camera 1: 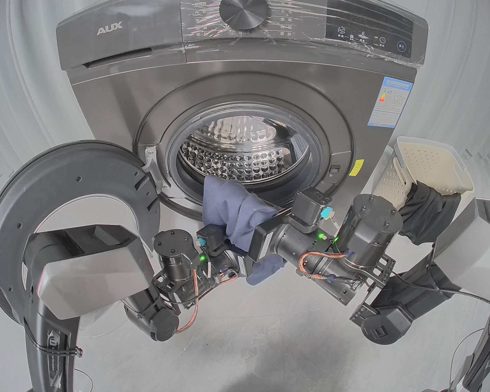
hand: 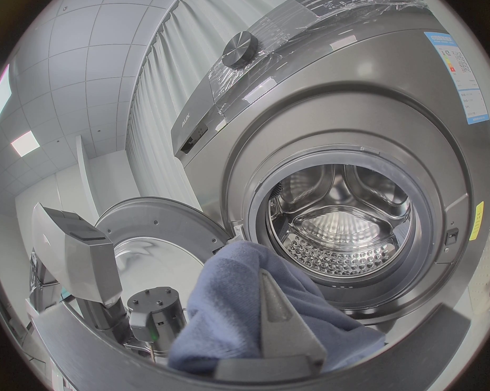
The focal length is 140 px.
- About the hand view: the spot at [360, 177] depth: 330 mm
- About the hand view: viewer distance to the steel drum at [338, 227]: 427 mm
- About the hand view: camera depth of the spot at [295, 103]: 144 mm
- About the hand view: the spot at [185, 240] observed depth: 269 mm
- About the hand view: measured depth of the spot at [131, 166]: 3210 mm
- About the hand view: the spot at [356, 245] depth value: 379 mm
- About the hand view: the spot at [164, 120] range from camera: 1257 mm
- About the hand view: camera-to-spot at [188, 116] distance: 263 mm
